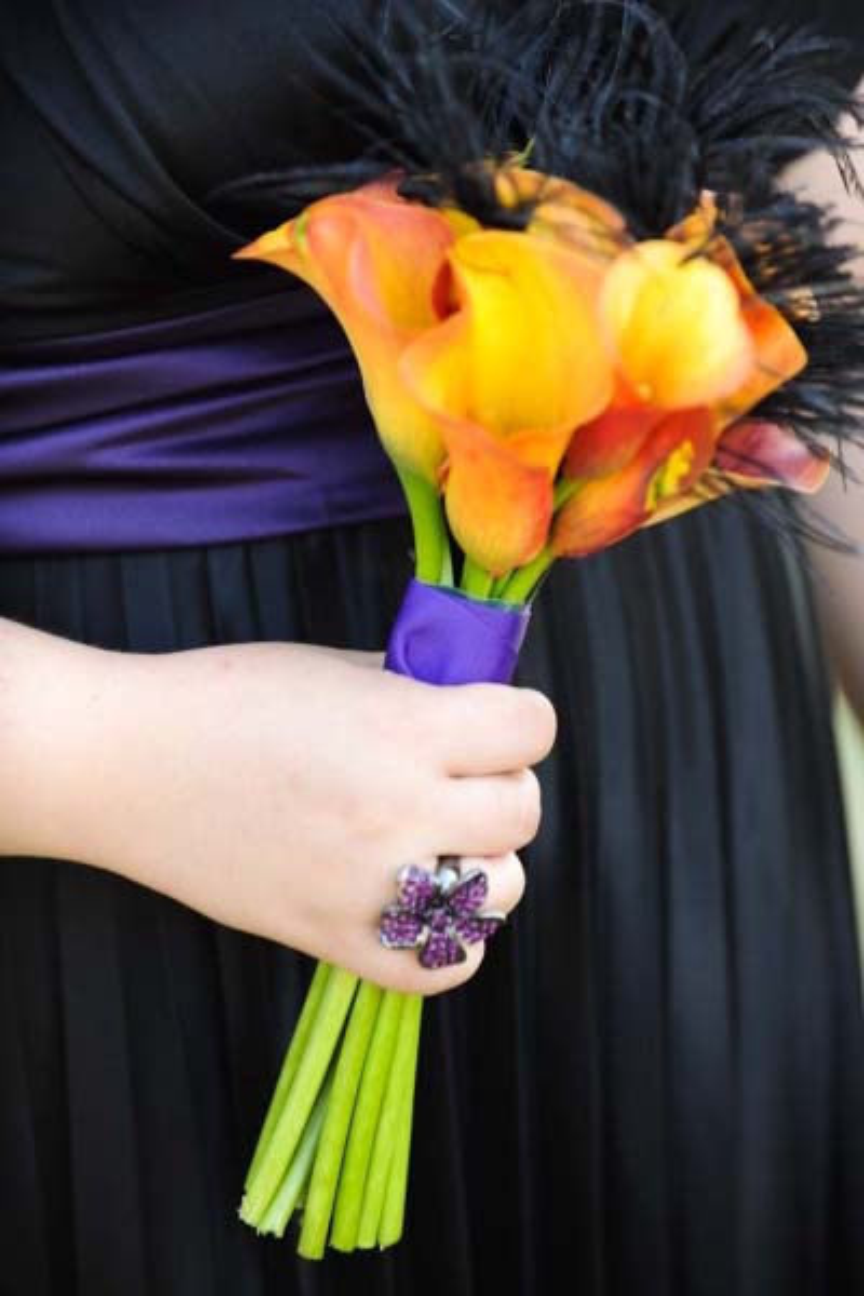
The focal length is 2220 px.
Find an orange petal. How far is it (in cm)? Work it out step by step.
Location: (374, 297)
Edges: (344, 195), (428, 478)
Size in pixels = √((428 - 344)² + (478 - 195)²) = 295 px
Physical size ≈ 7.5 cm
Distance = focal length · physical size / size in pixels = 2220 · 7.5 / 295 = 56.4 cm
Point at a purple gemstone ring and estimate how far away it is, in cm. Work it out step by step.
Location: (439, 912)
Edges: (379, 934), (487, 893)
Size in pixels = √((487 - 379)² + (934 - 893)²) = 116 px
Physical size ≈ 3.2 cm
Distance = focal length · physical size / size in pixels = 2220 · 3.2 / 116 = 61.2 cm
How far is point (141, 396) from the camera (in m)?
0.673
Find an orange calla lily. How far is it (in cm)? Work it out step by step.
Location: (508, 387)
Edges: (491, 569), (525, 236)
Size in pixels = √((525 - 491)² + (569 - 236)²) = 335 px
Physical size ≈ 8.2 cm
Distance = focal length · physical size / size in pixels = 2220 · 8.2 / 335 = 54.3 cm
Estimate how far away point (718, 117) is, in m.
0.591
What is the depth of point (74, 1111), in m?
0.690
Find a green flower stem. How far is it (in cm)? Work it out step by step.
Location: (338, 1122)
Edges: (307, 1258), (368, 981)
Size in pixels = √((368 - 307)² + (1258 - 981)²) = 284 px
Physical size ≈ 8.1 cm
Distance = focal length · physical size / size in pixels = 2220 · 8.1 / 284 = 63.3 cm
